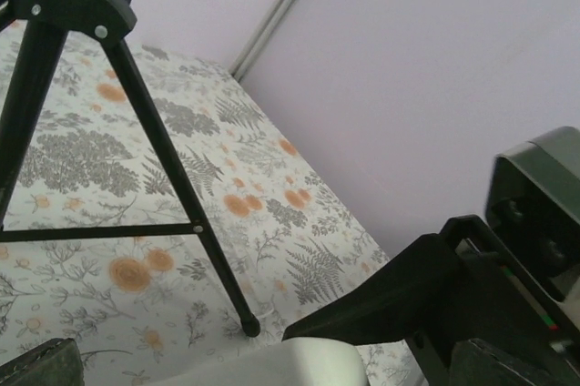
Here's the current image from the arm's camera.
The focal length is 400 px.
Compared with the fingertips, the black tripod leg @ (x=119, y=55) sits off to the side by 8.0cm left.
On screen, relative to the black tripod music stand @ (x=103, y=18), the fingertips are lower.
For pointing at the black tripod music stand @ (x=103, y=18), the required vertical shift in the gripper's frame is up.
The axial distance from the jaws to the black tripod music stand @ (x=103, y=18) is 14.5cm.
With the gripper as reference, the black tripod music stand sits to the left.
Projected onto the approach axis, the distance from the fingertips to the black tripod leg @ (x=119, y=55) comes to 15.7cm.
